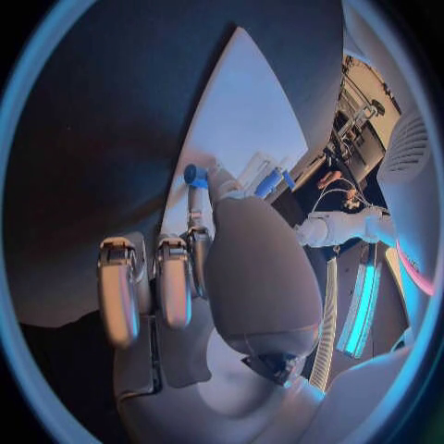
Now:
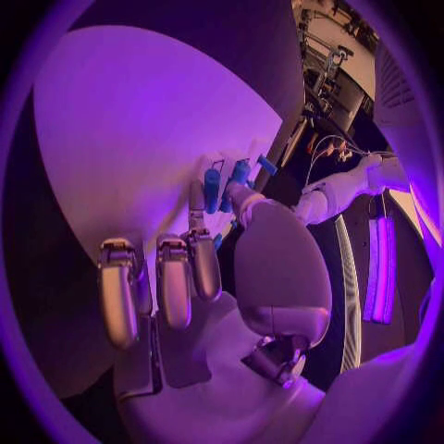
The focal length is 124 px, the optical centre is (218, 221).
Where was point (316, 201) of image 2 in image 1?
[318, 227]
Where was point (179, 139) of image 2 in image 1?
[257, 133]
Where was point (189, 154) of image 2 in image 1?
[255, 145]
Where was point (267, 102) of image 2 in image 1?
[303, 132]
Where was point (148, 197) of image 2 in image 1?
[226, 157]
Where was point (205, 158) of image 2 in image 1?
[261, 153]
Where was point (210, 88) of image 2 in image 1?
[281, 113]
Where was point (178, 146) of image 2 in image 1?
[254, 137]
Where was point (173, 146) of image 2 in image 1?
[253, 135]
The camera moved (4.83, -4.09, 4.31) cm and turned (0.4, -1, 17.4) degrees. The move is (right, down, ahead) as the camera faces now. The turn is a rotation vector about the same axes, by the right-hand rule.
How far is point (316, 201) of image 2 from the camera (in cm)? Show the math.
Same point in image 1: (318, 227)
Lens distortion: too large to triangulate
Estimated depth ≈ 32.1 cm
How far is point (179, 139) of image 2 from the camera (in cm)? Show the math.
Same point in image 1: (257, 133)
Lens distortion: too large to triangulate
Estimated depth ≈ 8.1 cm
